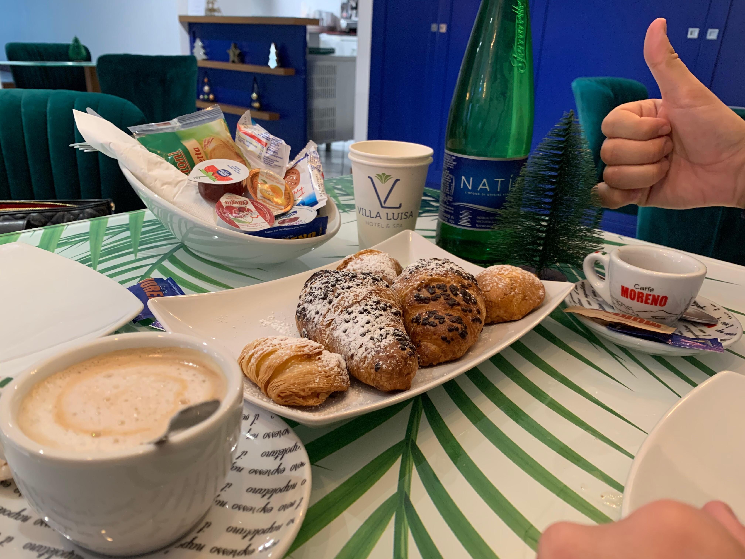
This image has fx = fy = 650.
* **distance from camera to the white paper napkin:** 0.53 metres
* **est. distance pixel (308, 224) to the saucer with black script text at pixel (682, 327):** 0.28 metres
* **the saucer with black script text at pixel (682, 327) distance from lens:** 0.44 metres
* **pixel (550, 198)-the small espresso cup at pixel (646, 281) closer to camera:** The small espresso cup at pixel (646, 281)
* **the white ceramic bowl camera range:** 0.49 metres
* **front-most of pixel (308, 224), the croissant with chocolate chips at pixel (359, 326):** The croissant with chocolate chips at pixel (359, 326)
